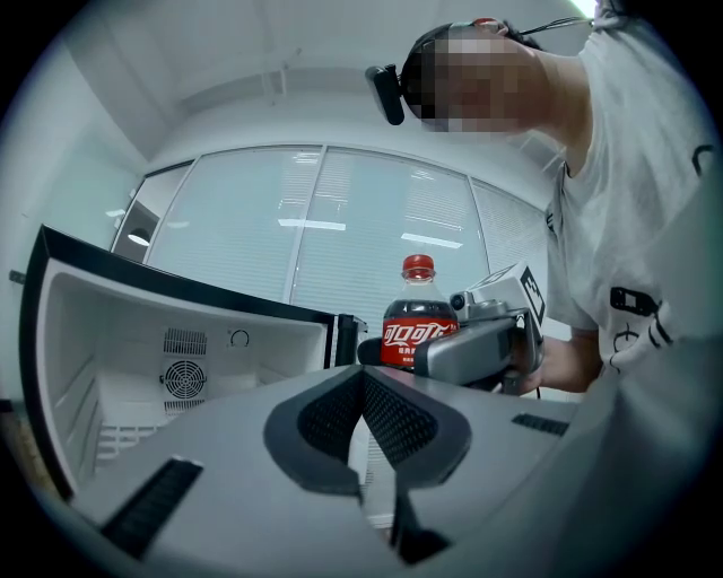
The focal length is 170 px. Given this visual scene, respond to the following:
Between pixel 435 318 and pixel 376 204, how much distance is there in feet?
3.023

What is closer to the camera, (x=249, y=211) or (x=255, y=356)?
(x=255, y=356)

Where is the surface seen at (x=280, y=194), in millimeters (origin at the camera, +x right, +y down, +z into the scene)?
(-457, -521, 832)

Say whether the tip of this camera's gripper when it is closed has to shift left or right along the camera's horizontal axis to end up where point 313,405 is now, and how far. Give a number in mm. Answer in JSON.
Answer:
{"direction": "left", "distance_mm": 29}

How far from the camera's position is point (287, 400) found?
6.4 centimetres

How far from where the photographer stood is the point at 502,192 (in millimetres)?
1079

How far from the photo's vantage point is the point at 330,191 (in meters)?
0.874

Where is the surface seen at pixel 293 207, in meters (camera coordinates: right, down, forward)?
(-0.369, -0.429, 0.822)

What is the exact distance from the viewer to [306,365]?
305 mm

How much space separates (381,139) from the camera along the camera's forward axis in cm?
101.3

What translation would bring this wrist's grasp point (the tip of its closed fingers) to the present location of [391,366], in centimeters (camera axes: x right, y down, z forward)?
(1.1, -0.1, -0.4)

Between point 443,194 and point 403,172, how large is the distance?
0.299m

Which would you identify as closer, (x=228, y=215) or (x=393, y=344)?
(x=393, y=344)

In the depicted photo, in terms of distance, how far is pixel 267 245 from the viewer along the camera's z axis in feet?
2.484

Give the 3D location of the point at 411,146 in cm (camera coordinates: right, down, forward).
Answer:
(36.7, -105.8, 103.3)

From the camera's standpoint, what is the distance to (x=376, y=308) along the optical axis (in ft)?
2.473

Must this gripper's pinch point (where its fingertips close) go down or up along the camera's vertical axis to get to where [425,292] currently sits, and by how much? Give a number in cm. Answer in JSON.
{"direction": "up", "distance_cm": 5.0}

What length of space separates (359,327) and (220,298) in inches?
9.65

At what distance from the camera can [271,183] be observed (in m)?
0.845

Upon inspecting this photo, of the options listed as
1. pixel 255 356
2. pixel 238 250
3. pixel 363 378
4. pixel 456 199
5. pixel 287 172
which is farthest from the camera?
pixel 456 199

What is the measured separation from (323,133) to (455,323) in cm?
147.0

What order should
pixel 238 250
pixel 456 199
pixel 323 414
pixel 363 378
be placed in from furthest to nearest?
pixel 456 199 → pixel 238 250 → pixel 363 378 → pixel 323 414

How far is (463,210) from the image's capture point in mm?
966

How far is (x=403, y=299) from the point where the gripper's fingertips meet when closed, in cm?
5.0

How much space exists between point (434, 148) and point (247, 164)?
137.0 cm

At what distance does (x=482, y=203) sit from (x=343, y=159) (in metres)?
1.008
